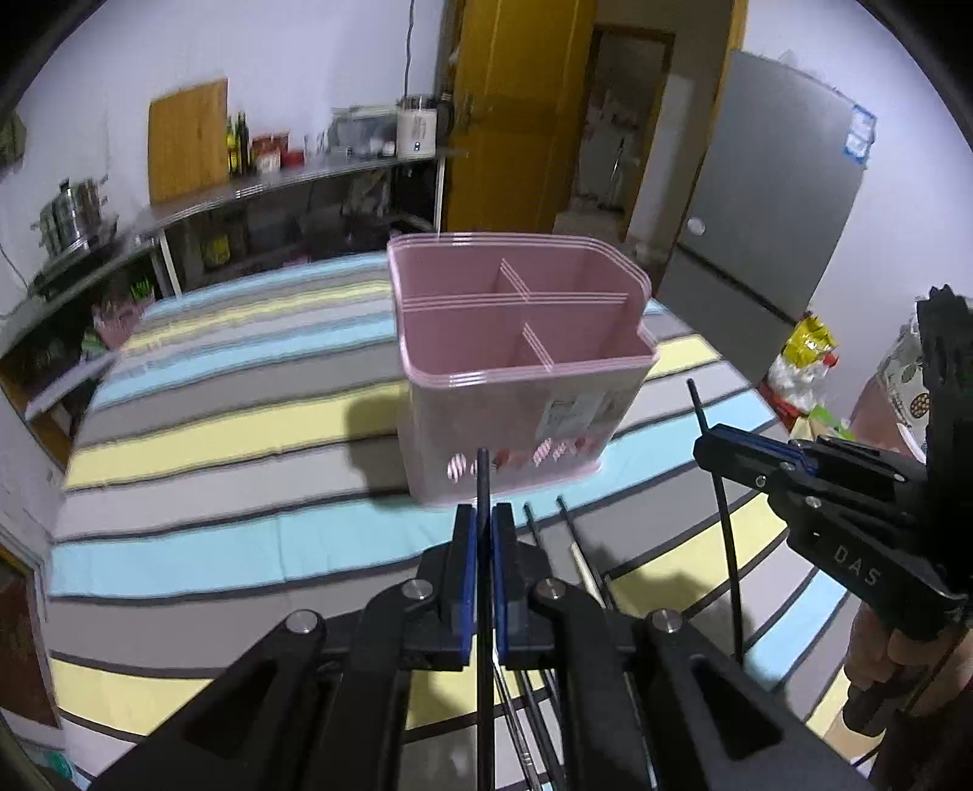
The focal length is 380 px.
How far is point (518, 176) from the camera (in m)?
1.547
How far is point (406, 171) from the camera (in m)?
1.351
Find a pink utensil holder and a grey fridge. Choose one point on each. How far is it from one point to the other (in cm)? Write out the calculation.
Pink utensil holder: at (525, 344), depth ≈ 20.9 cm
Grey fridge: at (768, 237), depth ≈ 75.8 cm
Difference across the image ≈ 94.9 cm
Depth difference = 75.8 − 20.9 = 54.9 cm
Straight-line distance = √(difference across the image² + depth difference²) = √(94.9² + 54.9²) = 109.6 cm
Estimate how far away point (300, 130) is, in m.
1.010
